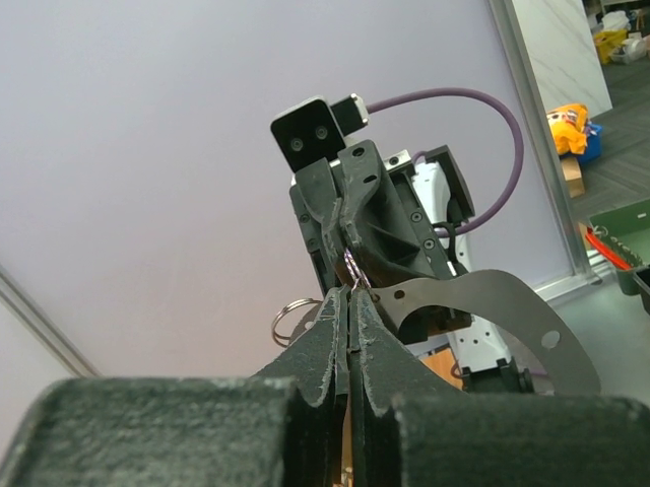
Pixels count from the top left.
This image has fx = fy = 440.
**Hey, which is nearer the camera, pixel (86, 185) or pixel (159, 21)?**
Pixel (159, 21)

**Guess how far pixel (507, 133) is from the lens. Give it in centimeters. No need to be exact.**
75cm

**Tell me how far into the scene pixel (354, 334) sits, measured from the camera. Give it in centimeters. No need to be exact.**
10cm

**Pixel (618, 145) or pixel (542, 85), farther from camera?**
Pixel (542, 85)

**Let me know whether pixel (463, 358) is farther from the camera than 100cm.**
No

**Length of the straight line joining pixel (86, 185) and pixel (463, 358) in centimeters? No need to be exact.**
70cm

